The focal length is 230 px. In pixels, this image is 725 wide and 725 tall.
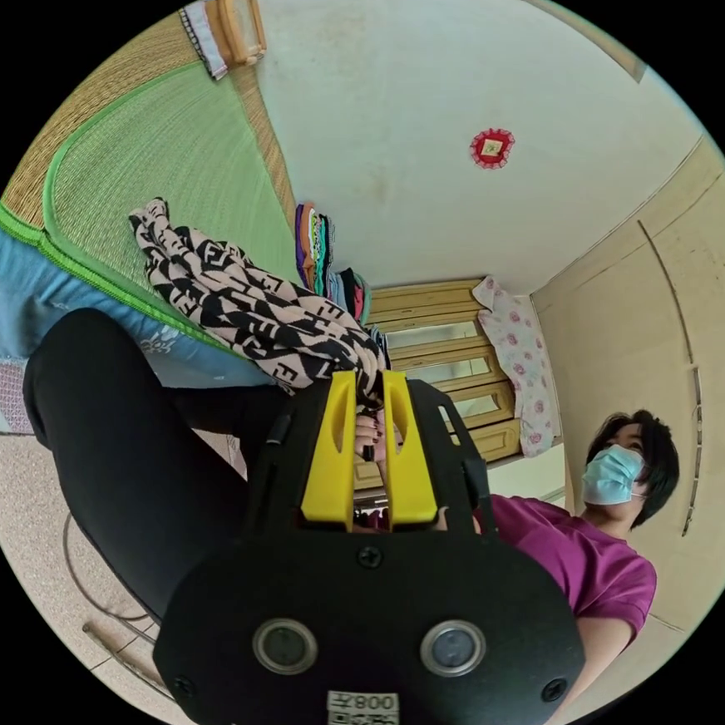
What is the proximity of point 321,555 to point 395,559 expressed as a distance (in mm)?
18

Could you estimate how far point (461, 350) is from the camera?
2.380 metres

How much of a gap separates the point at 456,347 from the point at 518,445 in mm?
1262

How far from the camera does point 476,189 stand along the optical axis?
4.402ft

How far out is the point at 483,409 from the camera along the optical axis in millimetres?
2232

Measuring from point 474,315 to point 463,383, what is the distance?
79.9 cm

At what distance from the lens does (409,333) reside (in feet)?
8.072

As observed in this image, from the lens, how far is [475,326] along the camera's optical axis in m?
2.440

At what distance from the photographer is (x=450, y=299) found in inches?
98.77

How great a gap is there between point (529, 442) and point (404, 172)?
2.676 meters

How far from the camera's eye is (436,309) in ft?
8.158

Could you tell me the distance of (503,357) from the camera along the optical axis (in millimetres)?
2241

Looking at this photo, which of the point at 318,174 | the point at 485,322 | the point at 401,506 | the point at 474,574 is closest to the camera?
the point at 474,574

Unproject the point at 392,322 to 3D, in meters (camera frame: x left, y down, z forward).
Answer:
(-0.321, -0.432, 2.462)

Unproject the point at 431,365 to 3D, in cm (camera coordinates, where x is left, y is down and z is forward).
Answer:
(-71.2, 2.3, 236.5)

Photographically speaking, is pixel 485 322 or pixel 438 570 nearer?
pixel 438 570

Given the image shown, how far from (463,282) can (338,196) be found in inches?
71.42

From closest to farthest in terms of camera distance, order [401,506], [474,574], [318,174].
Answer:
[474,574] → [401,506] → [318,174]

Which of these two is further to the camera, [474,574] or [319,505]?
[319,505]

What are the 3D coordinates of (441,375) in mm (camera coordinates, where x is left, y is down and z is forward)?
(-826, 125, 2343)

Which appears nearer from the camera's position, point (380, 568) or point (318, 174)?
point (380, 568)

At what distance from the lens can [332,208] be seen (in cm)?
146.7

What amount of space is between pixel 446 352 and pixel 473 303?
2.357 feet
